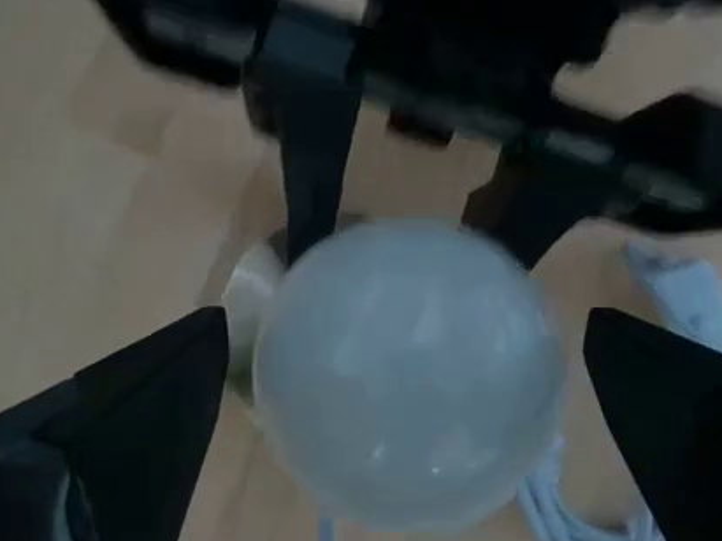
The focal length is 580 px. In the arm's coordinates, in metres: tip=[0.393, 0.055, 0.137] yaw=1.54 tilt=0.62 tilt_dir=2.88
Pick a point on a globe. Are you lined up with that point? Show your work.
Globe: at (404, 369)
Spot straight below the gripper: (414, 334)
Gap right in the image ≈ -0.004 m
Gap up in the image ≈ -0.007 m
Image right, in the arm's axes = (cos(yaw), sin(yaw)) = (cos(1.54), sin(1.54)) = (0.031, 1.000)
Image up, in the arm's axes = (-sin(yaw), cos(yaw)) = (-1.000, 0.031)
Move = gap right × image right + gap up × image up = -0.004 × (0.031, 1.000) + (-0.007) × (-1.000, 0.031) = (0.007, -0.004) m
Target = tip + move = (0.393, 0.055) + (0.007, -0.004) = (0.400, 0.051) m
Length of the move = √(0.007² + (-0.004)²) = 0.008 m
Lined up (within 0.02 m)? 0.008 < 0.02, so yes
